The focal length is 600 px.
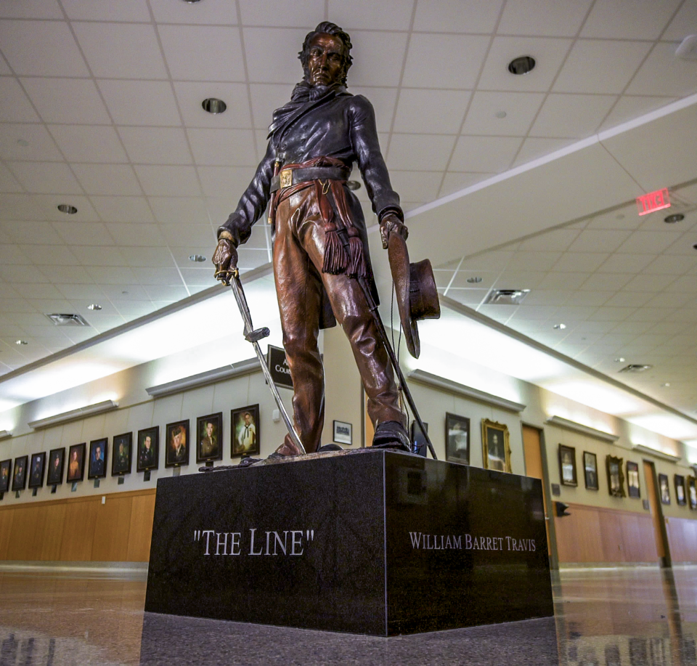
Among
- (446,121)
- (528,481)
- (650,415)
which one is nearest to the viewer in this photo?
(528,481)

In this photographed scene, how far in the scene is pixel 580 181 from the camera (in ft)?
21.4

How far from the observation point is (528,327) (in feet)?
37.2

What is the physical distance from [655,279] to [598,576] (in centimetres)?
453

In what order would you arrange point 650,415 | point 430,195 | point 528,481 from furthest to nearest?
point 650,415 → point 430,195 → point 528,481

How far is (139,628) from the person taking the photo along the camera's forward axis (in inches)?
64.8

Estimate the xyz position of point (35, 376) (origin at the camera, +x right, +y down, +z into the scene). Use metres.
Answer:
(-7.29, 1.02, 13.92)

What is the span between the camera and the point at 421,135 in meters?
6.04

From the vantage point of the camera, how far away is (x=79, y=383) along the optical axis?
14.4m

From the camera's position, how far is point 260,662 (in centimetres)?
114

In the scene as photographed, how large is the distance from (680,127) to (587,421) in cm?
1201

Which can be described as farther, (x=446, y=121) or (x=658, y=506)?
(x=658, y=506)

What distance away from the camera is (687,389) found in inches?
613

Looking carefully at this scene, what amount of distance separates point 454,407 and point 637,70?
7.57m

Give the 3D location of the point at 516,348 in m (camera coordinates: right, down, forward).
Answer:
(3.48, 0.33, 12.36)

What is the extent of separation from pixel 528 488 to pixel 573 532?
1332cm

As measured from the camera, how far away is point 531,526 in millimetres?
2178

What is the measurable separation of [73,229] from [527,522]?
7329 millimetres

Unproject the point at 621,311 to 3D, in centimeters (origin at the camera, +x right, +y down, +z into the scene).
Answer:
(482, -39, 1056)

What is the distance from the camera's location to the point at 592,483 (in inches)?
615

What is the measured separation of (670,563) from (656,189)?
1614cm

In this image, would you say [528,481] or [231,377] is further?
[231,377]

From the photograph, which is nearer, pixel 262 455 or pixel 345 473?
pixel 345 473
